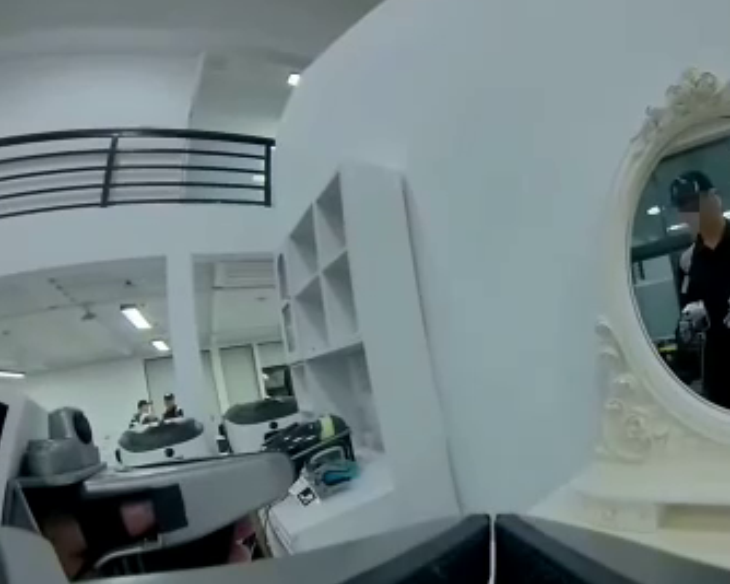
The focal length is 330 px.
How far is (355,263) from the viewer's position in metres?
1.158

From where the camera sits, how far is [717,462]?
0.987 feet

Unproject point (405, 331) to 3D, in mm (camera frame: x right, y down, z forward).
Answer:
(138, 137, 1171)

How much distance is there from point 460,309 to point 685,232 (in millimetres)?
692

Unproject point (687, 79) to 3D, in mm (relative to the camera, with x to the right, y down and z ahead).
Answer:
(518, -431, 369)

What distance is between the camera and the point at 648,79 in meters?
0.490

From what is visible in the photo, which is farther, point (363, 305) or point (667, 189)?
point (363, 305)

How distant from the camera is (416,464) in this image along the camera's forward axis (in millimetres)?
1038

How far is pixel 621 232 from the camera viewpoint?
1.733 feet

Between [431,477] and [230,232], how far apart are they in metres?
3.072

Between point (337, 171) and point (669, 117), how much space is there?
1.067 meters

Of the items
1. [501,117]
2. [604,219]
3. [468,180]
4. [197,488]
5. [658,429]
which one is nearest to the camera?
[197,488]

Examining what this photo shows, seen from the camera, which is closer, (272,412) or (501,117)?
(501,117)

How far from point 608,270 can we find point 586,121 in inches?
14.83

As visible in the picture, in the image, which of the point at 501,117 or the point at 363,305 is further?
the point at 363,305

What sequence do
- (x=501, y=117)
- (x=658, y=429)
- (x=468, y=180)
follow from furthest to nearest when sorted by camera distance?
(x=468, y=180) → (x=501, y=117) → (x=658, y=429)

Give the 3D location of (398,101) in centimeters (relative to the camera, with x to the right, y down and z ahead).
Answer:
(10.0, -82.5, 139.9)

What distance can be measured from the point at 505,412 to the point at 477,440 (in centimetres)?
18.3

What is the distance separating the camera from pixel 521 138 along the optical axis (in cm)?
81.0

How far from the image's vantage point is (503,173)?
86.8 cm

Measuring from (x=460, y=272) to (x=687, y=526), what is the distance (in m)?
0.912

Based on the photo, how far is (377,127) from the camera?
1.572 m

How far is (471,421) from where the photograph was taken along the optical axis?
3.242 feet
